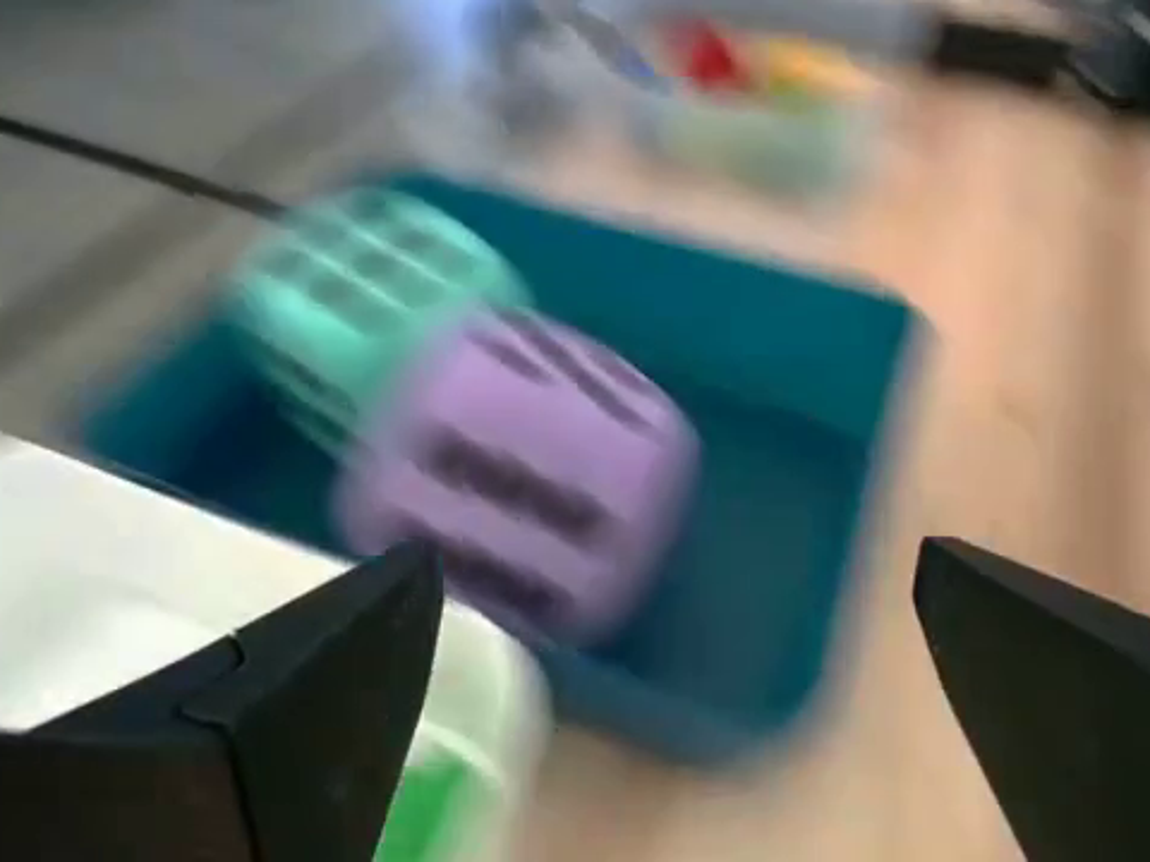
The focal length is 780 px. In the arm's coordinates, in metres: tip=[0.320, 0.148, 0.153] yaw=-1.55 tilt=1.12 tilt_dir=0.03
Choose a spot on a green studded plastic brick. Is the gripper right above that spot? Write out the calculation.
Green studded plastic brick: pixel (372, 271)
Where the gripper would land: below the image
Error right in the image ≈ -0.098 m
Error up in the image ≈ 0.168 m
Image right, in the arm's axes = (cos(yaw), sin(yaw)) = (cos(-1.55), sin(-1.55)) = (0.021, -1.000)
Image up, in the arm's axes = (-sin(yaw), cos(yaw)) = (1.000, 0.021)
Move = error right × image right + error up × image up = -0.098 × (0.021, -1.000) + 0.168 × (1.000, 0.021) = (0.166, 0.102) m
Target = tip + move = (0.320, 0.148) + (0.166, 0.102) = (0.486, 0.250) m
Distance to move = √(0.166² + 0.102²) = 0.195 m
Lined up (within 0.02 m)? 0.195 ≥ 0.02, so no
